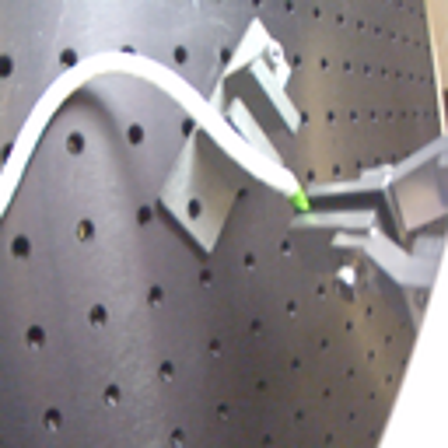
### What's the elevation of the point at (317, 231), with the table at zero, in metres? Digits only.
0.055

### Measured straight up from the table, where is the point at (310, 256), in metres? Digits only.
0.048

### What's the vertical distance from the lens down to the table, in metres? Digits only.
0.133

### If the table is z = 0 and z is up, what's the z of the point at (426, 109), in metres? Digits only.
0.000

